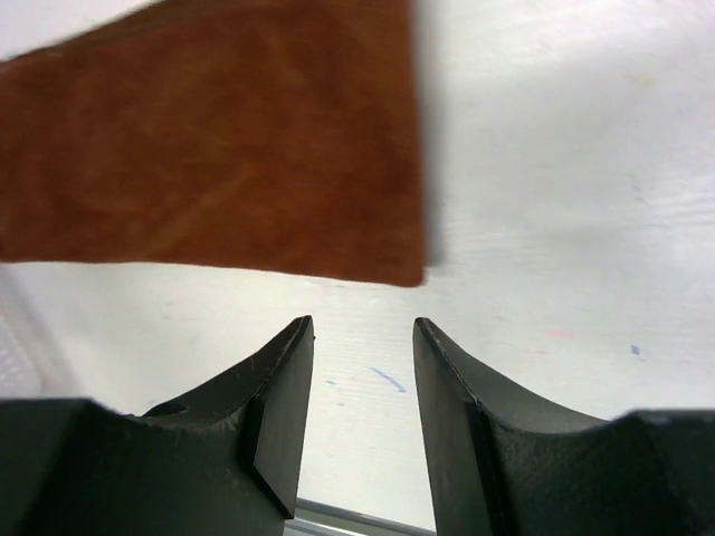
<question>how far is the surface at (540, 408) from the surface at (46, 49) in real life
(in cm) A rough figure will do. Leave out the unit.</question>
<answer>34</answer>
<question>Please tell me the depth of the surface at (628, 79) as seen from the camera. (in cm) A rough figure will do. Leave out the unit.</question>
<answer>16</answer>
<question>From the camera, how far is the surface at (540, 408) in cm? A rough figure will do. Leave out the unit.</question>
<answer>7</answer>
<question>Is the camera closer to the surface at (329, 42) than to the surface at (62, 153)?</question>
<answer>Yes.</answer>
<question>I want to know how far the surface at (488, 276) is from the surface at (62, 153). (in cm) A rough figure will do. Leave out the unit.</question>
<answer>29</answer>
<question>What distance is there between the surface at (227, 130) and the surface at (329, 42) in cm? A rough figure will do. Leave out the unit.</question>
<answer>8</answer>
